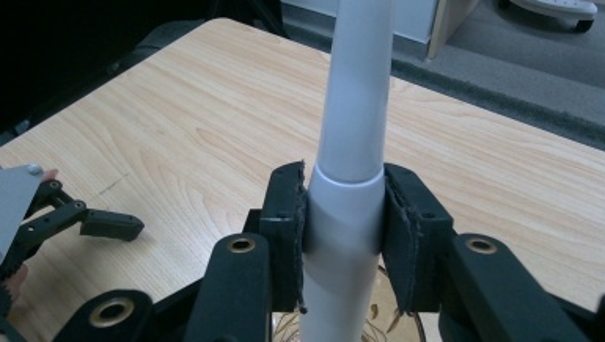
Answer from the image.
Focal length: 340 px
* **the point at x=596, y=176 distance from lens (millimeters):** 279
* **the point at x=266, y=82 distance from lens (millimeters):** 391
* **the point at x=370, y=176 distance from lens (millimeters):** 83
